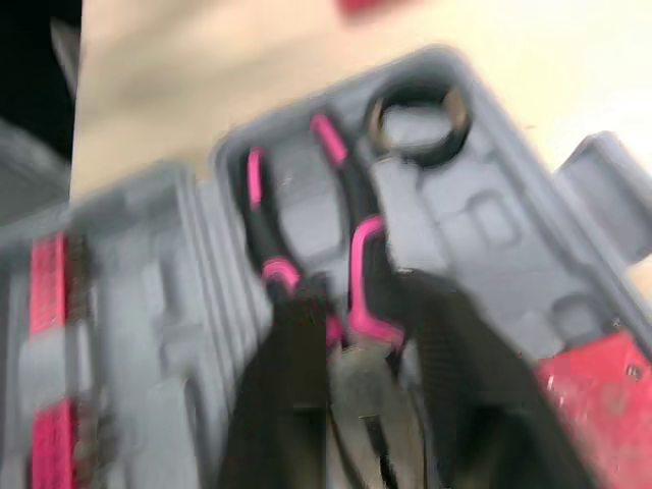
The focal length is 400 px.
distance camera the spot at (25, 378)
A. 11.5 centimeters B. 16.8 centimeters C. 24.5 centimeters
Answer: B. 16.8 centimeters
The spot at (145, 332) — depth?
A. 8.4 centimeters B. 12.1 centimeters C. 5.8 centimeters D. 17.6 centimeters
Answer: D. 17.6 centimeters
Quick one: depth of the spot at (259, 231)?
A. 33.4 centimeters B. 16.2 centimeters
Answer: B. 16.2 centimeters
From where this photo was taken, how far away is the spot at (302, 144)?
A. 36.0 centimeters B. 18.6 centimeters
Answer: B. 18.6 centimeters
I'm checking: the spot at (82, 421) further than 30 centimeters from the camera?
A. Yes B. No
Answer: B. No
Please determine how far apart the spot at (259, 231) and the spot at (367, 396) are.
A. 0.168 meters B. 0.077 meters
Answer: B. 0.077 meters
